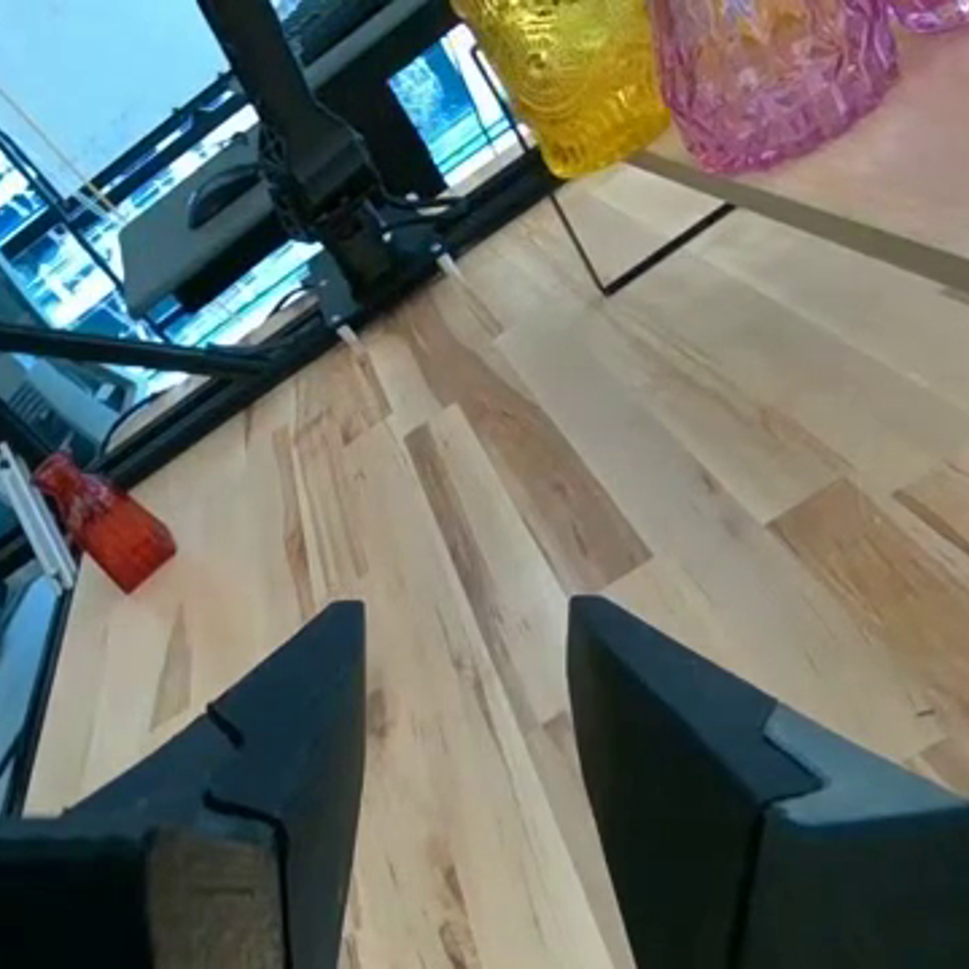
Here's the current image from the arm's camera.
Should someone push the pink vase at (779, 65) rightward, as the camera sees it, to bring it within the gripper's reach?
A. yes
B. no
B
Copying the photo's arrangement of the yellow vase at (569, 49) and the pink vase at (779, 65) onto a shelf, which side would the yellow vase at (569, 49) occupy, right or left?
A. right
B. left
B
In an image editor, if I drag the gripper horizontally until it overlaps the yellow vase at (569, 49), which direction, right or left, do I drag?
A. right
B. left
A
